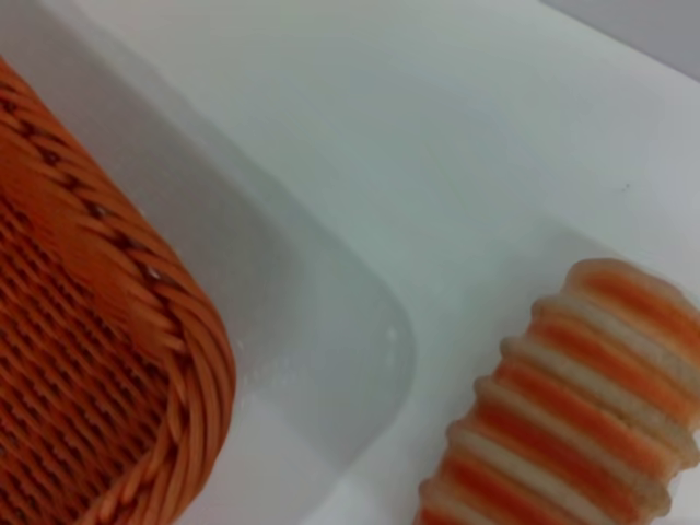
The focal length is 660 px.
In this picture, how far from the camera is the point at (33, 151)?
18.8 cm
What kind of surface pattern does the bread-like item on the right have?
Ridges in alternating pale and orange-brown stripes
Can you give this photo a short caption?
A woven basket and a ridged, bread-like item rest on a white surface.
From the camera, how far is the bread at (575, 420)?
19.1 cm
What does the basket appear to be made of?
It seems to be made of woven wicker or a plastic imitation of it.
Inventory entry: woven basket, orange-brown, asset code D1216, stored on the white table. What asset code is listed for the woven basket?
D1216
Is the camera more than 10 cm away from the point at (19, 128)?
Yes
